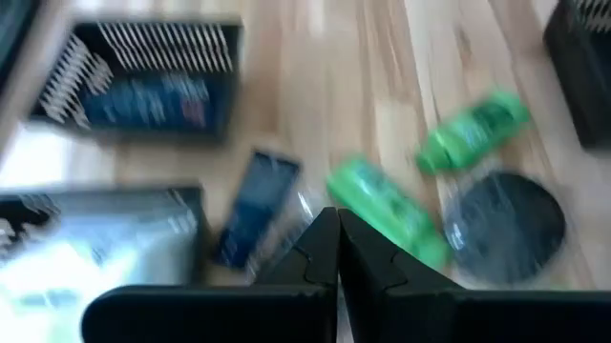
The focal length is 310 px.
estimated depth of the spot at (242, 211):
22.7 cm
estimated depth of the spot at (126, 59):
29.5 cm
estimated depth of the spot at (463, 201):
23.6 cm
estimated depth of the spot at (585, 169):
24.9 cm
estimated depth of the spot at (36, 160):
27.7 cm
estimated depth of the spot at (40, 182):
26.9 cm
